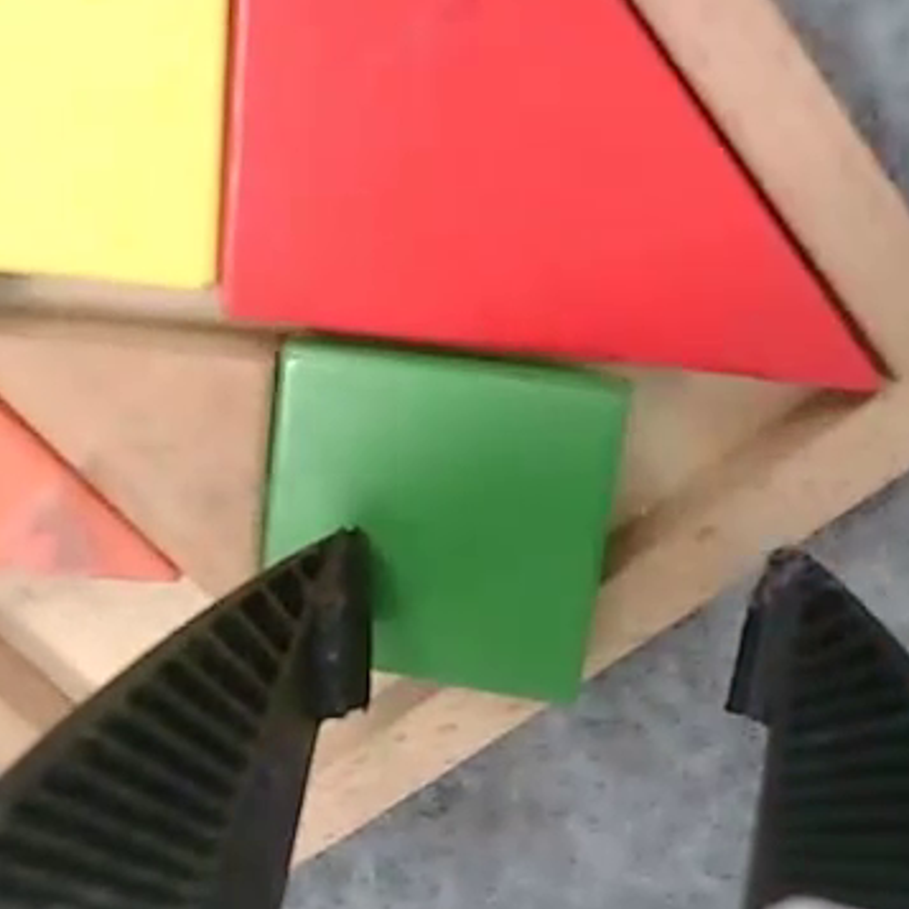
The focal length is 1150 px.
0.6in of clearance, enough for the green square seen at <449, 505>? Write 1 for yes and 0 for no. 0
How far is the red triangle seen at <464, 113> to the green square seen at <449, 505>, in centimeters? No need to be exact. 4
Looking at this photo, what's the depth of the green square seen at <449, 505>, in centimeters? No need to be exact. 13
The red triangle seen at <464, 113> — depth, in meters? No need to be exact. 0.11
